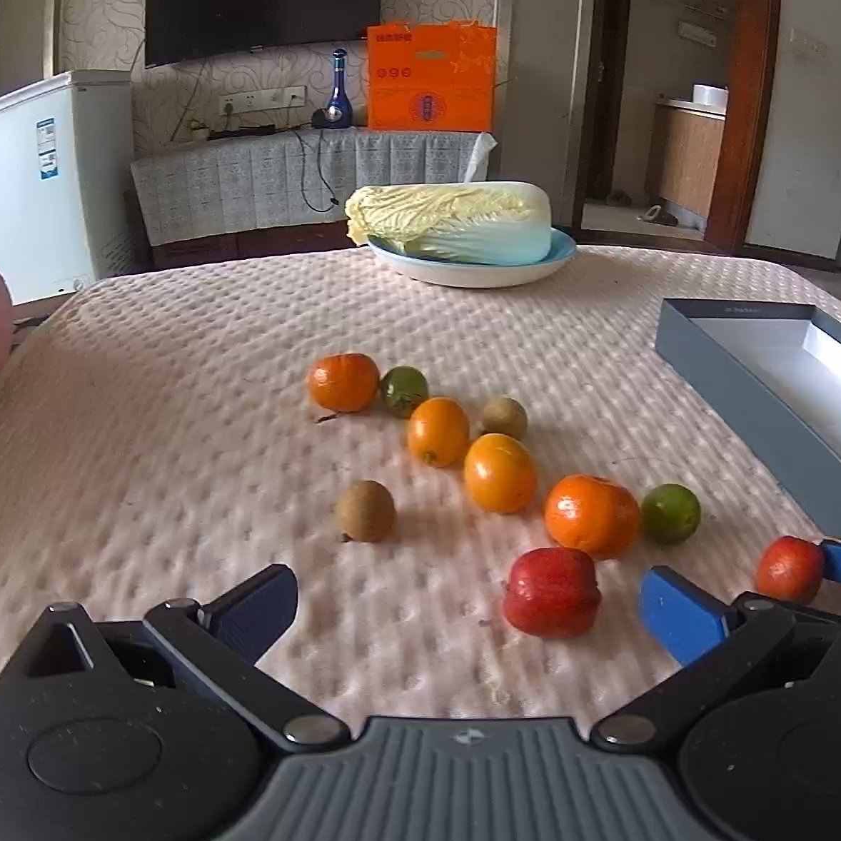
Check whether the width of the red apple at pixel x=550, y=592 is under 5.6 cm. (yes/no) Yes
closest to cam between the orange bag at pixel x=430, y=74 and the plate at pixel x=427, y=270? plate
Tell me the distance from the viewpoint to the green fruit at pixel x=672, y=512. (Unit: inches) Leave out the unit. 8.5
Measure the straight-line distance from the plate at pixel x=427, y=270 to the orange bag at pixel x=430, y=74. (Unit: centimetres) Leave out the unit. 139.3
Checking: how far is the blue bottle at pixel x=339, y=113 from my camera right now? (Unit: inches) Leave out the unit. 62.8
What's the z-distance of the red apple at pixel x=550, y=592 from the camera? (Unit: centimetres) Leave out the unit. 17.2
